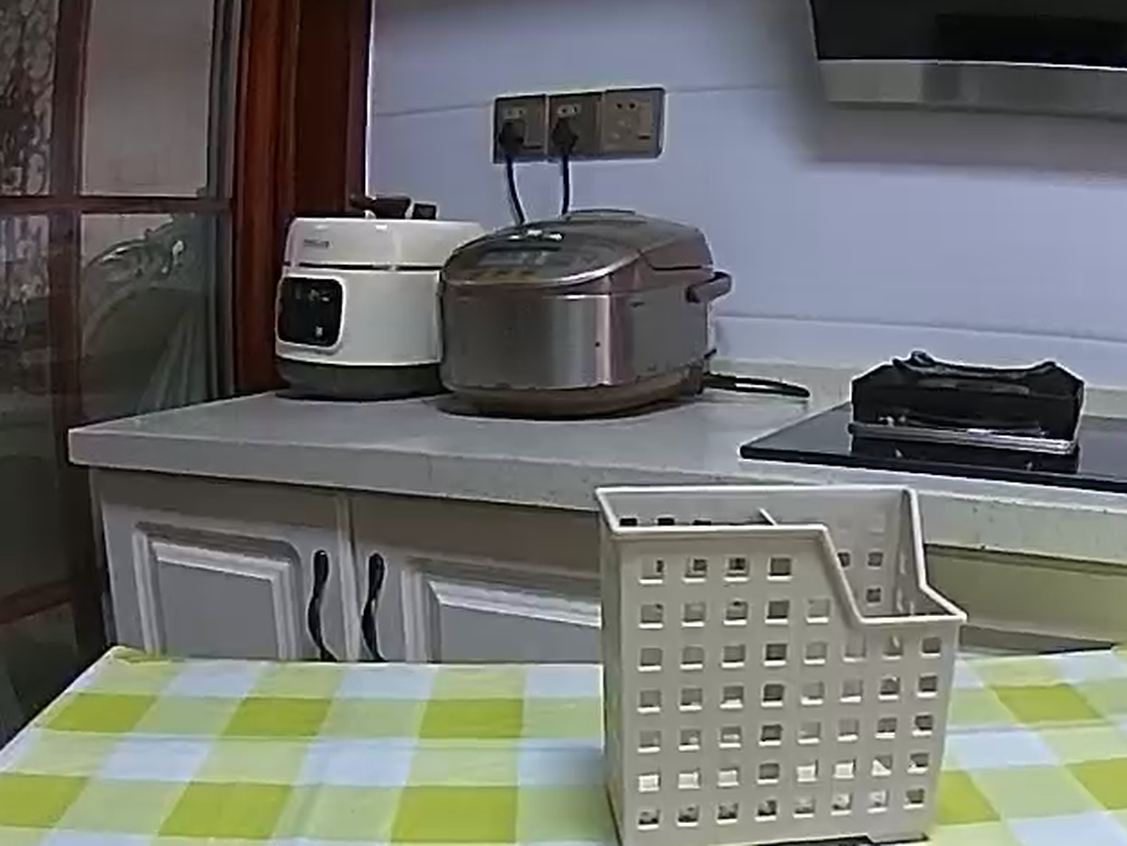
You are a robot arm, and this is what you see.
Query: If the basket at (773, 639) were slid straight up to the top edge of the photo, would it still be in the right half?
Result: Yes
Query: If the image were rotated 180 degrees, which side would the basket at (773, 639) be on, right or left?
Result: Left
